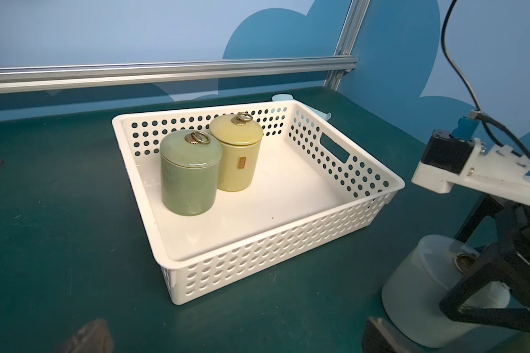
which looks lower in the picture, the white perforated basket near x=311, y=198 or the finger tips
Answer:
The finger tips.
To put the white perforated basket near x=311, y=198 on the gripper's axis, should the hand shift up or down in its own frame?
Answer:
Down.
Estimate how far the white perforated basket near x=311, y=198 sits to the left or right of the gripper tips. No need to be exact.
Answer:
Right by 118 millimeters.
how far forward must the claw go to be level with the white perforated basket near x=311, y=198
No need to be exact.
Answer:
Roughly 296 millimeters.
